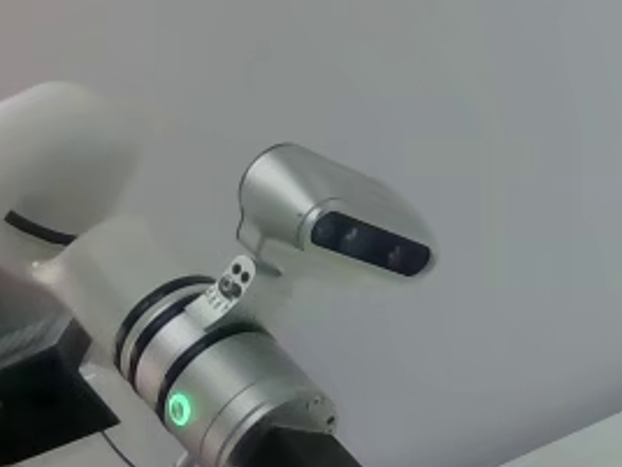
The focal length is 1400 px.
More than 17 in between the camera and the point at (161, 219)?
Yes
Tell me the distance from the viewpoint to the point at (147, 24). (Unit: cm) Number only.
84.7
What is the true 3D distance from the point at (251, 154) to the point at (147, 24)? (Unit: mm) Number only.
96
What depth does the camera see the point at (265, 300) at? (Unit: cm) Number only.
60.3
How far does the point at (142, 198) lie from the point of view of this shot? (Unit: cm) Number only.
85.7
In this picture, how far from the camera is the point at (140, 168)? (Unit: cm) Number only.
85.4
